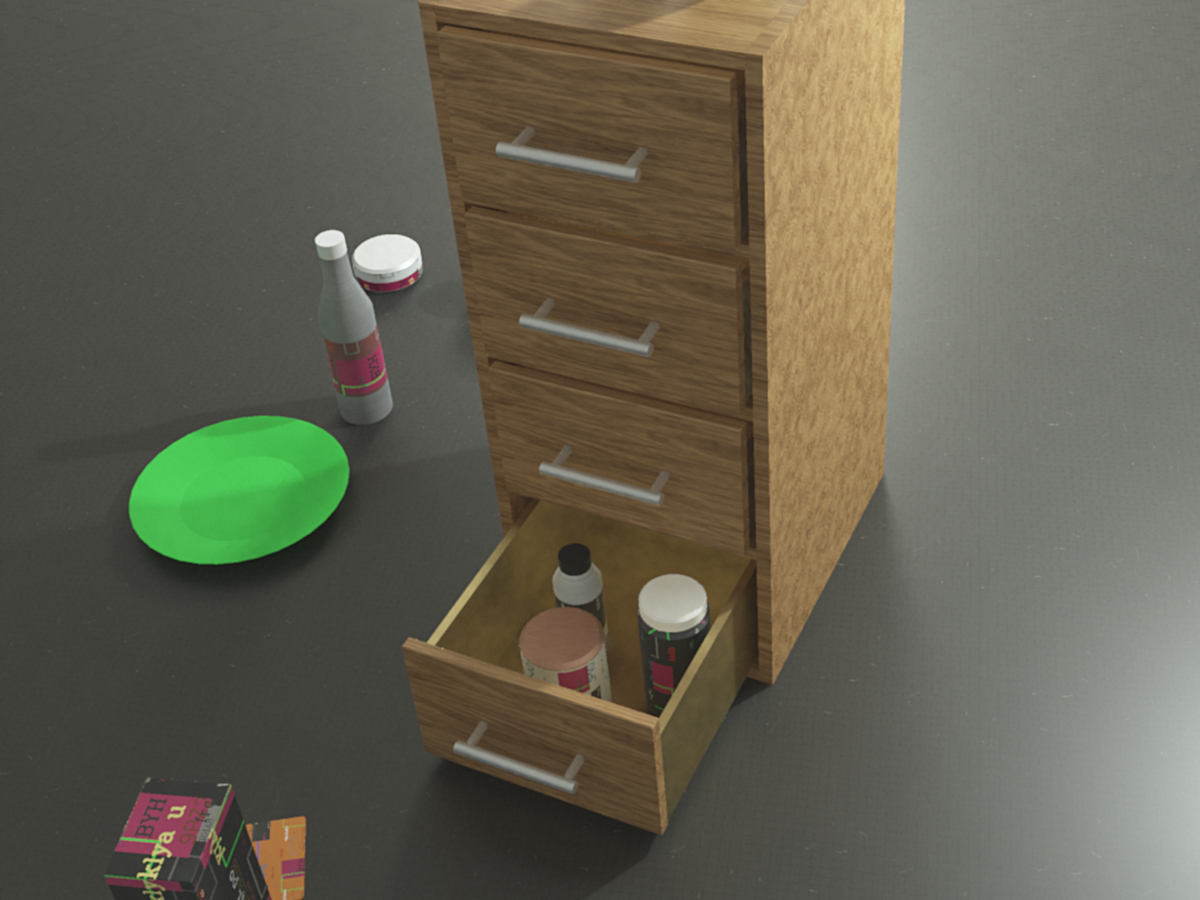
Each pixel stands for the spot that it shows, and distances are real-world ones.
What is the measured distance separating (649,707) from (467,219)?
47.5cm

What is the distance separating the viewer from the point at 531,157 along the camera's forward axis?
3.997 feet

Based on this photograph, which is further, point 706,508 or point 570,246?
point 706,508

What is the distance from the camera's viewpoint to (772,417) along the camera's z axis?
1.350 m

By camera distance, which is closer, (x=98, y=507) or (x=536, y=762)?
(x=536, y=762)

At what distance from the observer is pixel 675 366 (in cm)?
133.5

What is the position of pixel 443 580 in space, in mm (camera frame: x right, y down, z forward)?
(-158, 132, 1689)

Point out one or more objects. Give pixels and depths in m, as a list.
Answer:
- can [387, 263]: 2.068 m
- jar [669, 634]: 1.427 m

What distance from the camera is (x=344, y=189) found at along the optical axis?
227.6 centimetres

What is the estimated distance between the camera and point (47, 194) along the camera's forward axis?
232.8 centimetres

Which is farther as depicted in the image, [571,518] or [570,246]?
[571,518]

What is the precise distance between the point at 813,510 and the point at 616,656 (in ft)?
0.756

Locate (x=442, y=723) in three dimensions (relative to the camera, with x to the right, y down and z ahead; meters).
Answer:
(-0.138, 0.239, 1.460)

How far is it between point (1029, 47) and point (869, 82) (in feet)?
3.809

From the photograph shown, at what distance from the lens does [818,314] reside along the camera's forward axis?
1399 mm

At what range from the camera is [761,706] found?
153.2 cm

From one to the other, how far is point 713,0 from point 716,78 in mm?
87

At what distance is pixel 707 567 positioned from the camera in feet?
5.415
